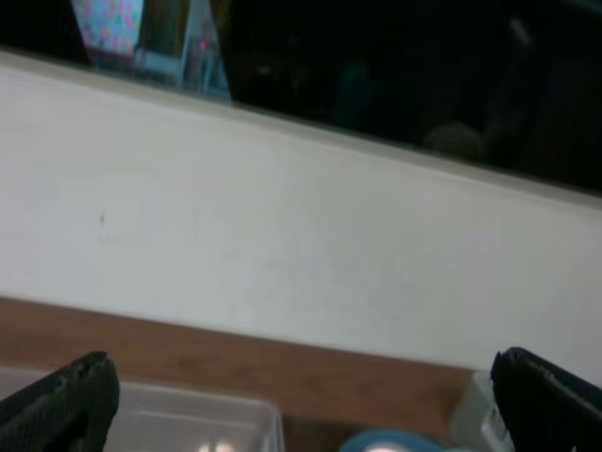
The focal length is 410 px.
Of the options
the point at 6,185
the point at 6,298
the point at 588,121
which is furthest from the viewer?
the point at 588,121

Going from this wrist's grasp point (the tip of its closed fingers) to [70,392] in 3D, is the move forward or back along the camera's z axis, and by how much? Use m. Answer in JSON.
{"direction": "back", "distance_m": 0.017}

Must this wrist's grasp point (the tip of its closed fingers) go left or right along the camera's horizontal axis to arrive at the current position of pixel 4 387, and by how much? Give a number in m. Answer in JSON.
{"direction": "left", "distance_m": 0.301}

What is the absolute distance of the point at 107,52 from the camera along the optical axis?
1.952 ft

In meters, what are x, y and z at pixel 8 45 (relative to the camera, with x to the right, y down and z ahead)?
(-0.418, -0.257, 0.577)

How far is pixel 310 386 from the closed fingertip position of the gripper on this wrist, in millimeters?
596

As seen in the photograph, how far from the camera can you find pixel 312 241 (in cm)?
68.2

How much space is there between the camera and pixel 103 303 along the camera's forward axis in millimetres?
692

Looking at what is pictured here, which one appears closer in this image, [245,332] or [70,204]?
[70,204]

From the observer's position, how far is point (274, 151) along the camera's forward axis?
0.631 metres

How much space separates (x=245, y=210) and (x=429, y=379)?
45.5 cm

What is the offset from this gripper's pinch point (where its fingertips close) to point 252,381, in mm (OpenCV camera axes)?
(-74, 204, 530)

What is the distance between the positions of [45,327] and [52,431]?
0.664 m

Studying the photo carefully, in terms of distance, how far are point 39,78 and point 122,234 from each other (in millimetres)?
251

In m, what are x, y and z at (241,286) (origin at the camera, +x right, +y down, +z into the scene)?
(-0.102, 0.104, 0.698)

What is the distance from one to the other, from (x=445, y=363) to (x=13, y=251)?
79.4cm

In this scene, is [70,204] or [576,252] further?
[576,252]

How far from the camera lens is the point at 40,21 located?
1.881 feet

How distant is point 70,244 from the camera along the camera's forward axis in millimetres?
655

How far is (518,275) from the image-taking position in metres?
0.749

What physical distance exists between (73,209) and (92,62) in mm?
224

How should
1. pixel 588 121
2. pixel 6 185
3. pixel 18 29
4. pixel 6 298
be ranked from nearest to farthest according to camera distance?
pixel 18 29, pixel 6 185, pixel 6 298, pixel 588 121

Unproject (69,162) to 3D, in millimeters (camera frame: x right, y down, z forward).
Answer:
(-350, -96, 615)

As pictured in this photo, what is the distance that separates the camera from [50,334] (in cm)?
61.3

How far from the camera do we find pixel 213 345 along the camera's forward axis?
684mm

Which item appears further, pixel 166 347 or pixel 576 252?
pixel 576 252

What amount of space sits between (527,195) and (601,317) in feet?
1.085
